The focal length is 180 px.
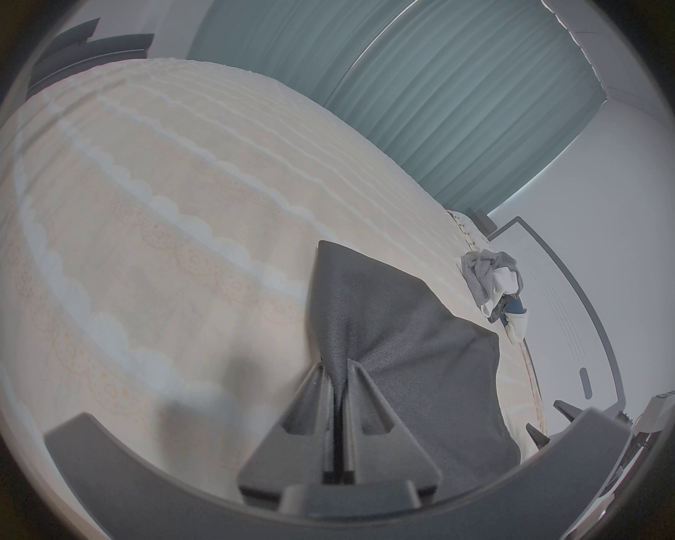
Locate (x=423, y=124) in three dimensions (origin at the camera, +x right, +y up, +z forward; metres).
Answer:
(0.651, 1.105, 1.072)

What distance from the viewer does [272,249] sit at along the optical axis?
0.124 metres

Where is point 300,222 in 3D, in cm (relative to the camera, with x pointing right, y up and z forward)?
(-3.3, 4.2, 15.7)

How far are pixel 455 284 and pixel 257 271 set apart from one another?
377mm

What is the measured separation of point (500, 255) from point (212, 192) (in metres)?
0.735

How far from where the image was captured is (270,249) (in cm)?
12.3

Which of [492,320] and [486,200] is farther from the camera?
[486,200]

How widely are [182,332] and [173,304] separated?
0.015 metres

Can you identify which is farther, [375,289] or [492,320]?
[492,320]

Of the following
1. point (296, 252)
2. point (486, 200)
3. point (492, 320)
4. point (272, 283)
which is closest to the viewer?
point (272, 283)

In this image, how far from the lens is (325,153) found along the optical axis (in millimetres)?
307

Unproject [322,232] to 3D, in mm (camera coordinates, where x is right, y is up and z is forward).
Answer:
(-13, 35, 168)

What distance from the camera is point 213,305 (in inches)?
3.24

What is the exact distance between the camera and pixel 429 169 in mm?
1300

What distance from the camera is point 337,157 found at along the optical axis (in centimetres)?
33.1

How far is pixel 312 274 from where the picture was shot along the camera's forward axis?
0.132m

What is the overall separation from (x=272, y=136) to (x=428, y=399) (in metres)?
0.370

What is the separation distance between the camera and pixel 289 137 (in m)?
0.257

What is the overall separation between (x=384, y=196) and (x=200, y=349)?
1.266 feet

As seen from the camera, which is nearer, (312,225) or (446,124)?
(312,225)

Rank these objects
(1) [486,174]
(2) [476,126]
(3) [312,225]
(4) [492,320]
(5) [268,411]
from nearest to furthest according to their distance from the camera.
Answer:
(5) [268,411] → (3) [312,225] → (4) [492,320] → (2) [476,126] → (1) [486,174]

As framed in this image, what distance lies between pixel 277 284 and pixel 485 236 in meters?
1.779

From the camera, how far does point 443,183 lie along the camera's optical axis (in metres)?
1.345
